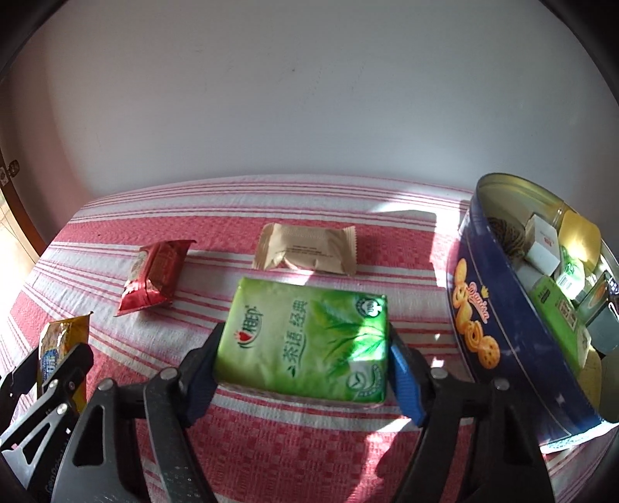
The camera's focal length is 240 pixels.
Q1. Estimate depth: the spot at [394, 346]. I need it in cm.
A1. 9.0

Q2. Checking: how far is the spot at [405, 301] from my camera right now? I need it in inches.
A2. 5.9

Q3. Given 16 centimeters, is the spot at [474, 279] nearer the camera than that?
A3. Yes.

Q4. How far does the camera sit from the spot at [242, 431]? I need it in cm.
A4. 9.8

